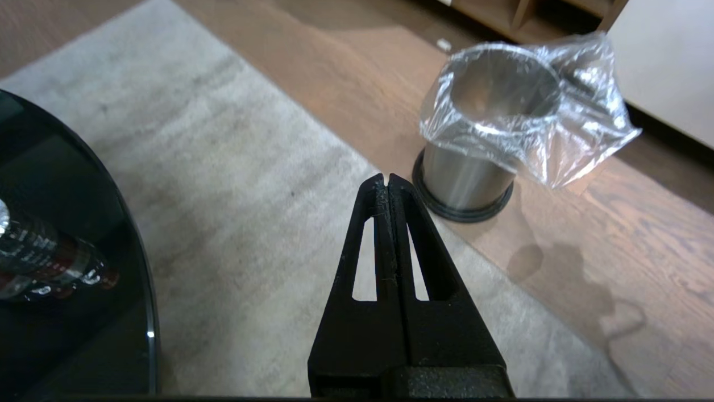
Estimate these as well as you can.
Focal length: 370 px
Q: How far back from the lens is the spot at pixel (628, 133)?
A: 52.4 cm.
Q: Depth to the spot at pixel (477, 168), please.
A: 69.0 cm.
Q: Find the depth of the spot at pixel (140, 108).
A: 103.3 cm.
